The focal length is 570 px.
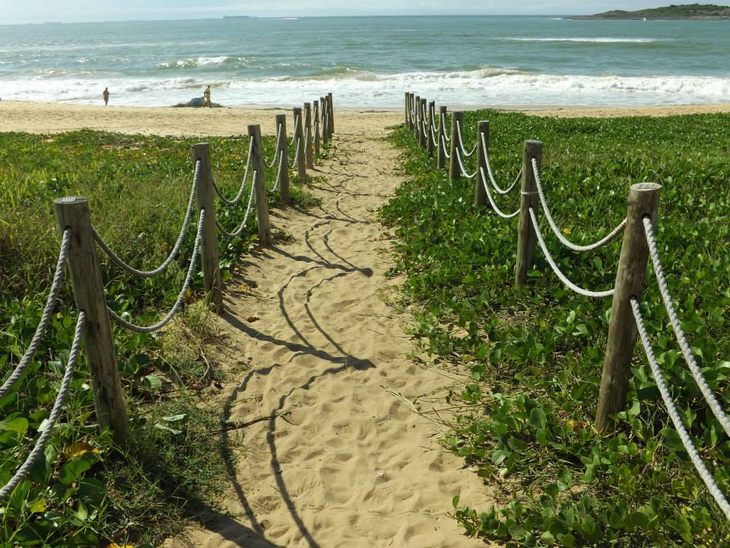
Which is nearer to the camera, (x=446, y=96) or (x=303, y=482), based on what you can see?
(x=303, y=482)

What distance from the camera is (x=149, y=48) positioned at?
78.4 m

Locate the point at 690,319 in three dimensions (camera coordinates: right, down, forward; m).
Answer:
(2.22, 0.31, 3.91)

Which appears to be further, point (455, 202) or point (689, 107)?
point (689, 107)

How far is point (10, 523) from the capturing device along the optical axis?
2578 millimetres

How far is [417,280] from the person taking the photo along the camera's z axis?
18.2 feet

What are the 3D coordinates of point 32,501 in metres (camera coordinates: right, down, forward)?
(-1.54, 1.05, 2.65)

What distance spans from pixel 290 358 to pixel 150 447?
1562 millimetres

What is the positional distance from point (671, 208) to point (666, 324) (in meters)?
3.35

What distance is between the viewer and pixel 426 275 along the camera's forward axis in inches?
218

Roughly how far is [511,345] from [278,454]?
5.79 ft

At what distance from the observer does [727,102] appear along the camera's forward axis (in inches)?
1201

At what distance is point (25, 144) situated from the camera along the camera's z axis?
1334 centimetres

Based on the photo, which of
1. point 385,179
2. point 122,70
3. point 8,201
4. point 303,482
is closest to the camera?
point 303,482

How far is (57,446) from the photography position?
300cm

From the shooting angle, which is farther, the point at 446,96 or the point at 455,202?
the point at 446,96

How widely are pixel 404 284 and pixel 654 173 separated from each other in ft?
14.1

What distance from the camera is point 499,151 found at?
34.9ft

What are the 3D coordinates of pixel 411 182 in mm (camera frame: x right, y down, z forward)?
(800, -1594, 9953)

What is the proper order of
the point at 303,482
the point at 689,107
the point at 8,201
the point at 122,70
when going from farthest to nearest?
the point at 122,70 > the point at 689,107 > the point at 8,201 > the point at 303,482

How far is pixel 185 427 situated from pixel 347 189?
7.43 m

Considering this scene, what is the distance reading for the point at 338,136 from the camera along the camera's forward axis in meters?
17.2

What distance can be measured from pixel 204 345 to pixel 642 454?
3.20 m
